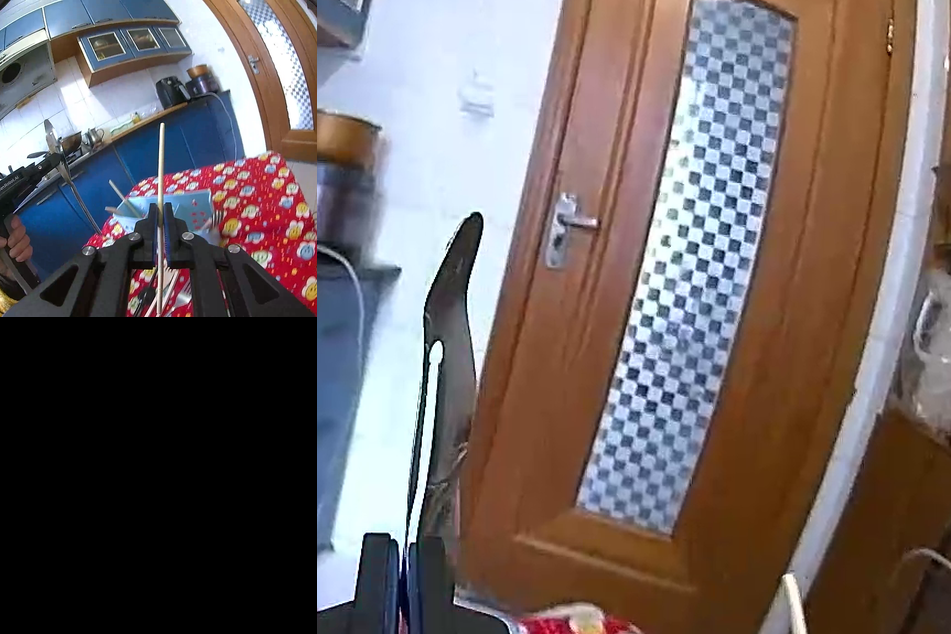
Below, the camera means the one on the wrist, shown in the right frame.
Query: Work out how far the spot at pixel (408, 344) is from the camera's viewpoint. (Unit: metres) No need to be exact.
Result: about 1.6m
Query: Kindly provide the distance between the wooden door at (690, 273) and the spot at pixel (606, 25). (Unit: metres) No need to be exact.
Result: about 0.6m
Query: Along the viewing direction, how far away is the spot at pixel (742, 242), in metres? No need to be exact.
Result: about 1.6m
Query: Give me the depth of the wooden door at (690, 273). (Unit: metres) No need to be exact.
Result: about 1.6m
